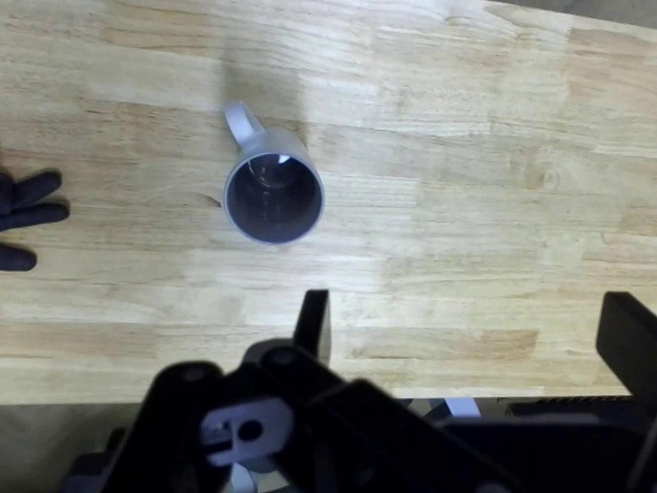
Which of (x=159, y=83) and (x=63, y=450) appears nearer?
(x=159, y=83)

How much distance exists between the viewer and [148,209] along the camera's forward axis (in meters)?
0.555

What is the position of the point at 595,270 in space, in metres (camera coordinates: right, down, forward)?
(0.360, 0.032, 0.650)

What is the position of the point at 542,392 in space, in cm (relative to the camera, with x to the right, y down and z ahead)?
(32.6, 22.3, 73.9)

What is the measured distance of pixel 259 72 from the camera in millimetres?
505

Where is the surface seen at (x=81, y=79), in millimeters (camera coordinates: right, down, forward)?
(-230, -157, 495)

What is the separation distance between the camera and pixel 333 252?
59.8cm

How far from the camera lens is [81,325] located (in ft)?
1.994

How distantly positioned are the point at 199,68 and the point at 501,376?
565mm

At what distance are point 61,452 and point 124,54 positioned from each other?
144.9 centimetres

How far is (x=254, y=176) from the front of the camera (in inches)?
20.92

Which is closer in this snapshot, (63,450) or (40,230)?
(40,230)

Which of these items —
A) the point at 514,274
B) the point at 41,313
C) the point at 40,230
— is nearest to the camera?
the point at 40,230

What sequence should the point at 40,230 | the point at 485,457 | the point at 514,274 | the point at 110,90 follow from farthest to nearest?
the point at 514,274 > the point at 40,230 > the point at 110,90 > the point at 485,457

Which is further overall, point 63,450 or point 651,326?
point 63,450

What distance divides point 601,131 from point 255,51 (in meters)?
0.399

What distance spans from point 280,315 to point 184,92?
280mm

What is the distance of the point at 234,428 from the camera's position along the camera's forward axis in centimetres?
11.3

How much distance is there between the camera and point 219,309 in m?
0.617

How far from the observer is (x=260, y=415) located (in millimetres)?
114

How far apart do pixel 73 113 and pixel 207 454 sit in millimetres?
487

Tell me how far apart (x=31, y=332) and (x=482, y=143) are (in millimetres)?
556

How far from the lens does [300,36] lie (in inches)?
19.42
